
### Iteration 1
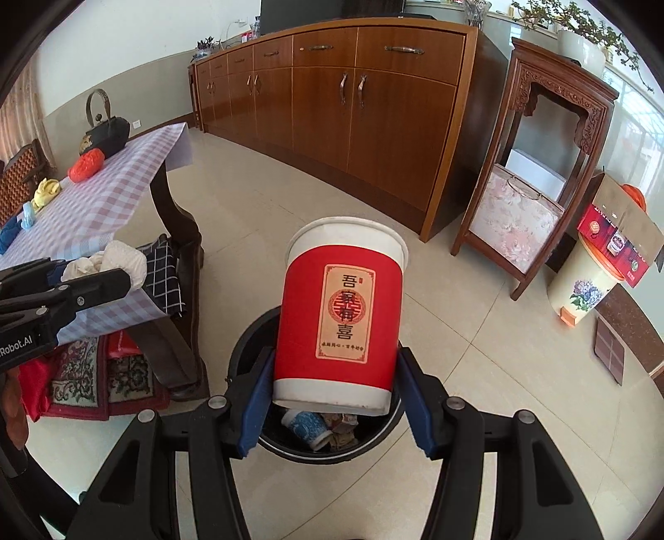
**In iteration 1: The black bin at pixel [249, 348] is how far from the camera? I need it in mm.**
345

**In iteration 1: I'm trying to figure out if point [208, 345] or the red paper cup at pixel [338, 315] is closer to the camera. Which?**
red paper cup at pixel [338, 315]


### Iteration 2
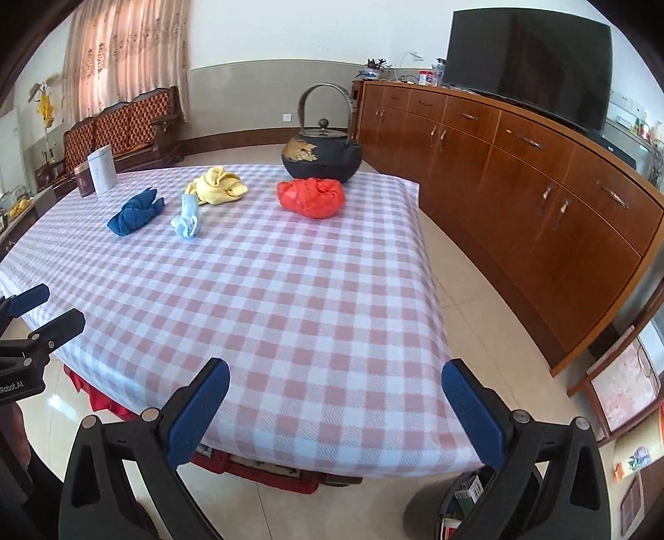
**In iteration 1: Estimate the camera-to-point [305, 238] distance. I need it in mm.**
115

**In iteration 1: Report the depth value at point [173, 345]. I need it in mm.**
371

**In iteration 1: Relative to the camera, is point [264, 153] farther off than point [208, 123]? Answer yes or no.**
no

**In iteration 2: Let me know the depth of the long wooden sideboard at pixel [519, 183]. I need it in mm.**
734

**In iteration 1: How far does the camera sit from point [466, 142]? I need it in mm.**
628

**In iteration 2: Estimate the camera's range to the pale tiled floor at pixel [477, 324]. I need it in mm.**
825

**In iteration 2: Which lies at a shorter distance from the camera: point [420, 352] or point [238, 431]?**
point [238, 431]

